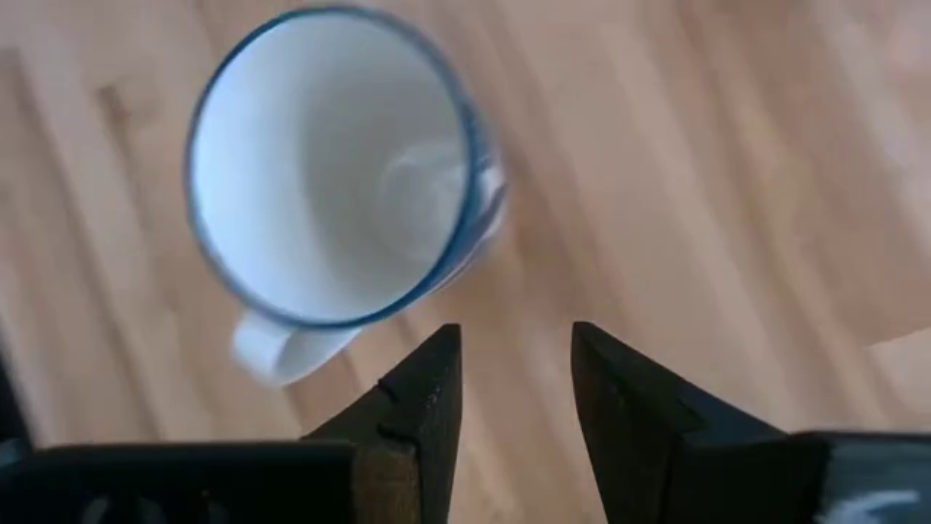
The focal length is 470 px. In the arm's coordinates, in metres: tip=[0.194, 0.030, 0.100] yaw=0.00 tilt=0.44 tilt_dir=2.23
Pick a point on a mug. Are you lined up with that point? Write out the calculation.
Mug: pixel (344, 179)
Going straight down, the gripper lands at: (564, 299)
Error right in the picture ~ -0.087 m
Error up in the picture ~ 0.052 m
Picture right, in the arm's axes = (cos(yaw), sin(yaw)) = (cos(0.00), sin(0.00)) = (1.000, 0.000)
Picture up, in the arm's axes = (-sin(yaw), cos(yaw)) = (0.000, 1.000)
Move = error right * picture right + error up * picture up = -0.087 * (1.000, 0.000) + 0.052 * (0.000, 1.000) = (-0.087, 0.052) m
Goal = tip + move = (0.194, 0.030) + (-0.087, 0.052) = (0.107, 0.082) m
Length of the move = sqrt((-0.087)**2 + 0.052**2) = 0.101 m
Lined up (within 0.02 m)? 0.101 >= 0.02, so no
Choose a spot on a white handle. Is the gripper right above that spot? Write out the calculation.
White handle: pixel (280, 351)
Going straight down, the gripper lands at: (564, 299)
Error right in the picture ~ -0.075 m
Error up in the picture ~ -0.008 m
Picture right, in the arm's axes = (cos(yaw), sin(yaw)) = (cos(0.00), sin(0.00)) = (1.000, 0.000)
Picture up, in the arm's axes = (-sin(yaw), cos(yaw)) = (0.000, 1.000)
Move = error right * picture right + error up * picture up = -0.075 * (1.000, 0.000) + (-0.008) * (0.000, 1.000) = (-0.075, -0.008) m
Goal = tip + move = (0.194, 0.030) + (-0.075, -0.008) = (0.119, 0.022) m
Length of the move = sqrt((-0.075)**2 + (-0.008)**2) = 0.075 m
Lined up (within 0.02 m)? 0.075 >= 0.02, so no
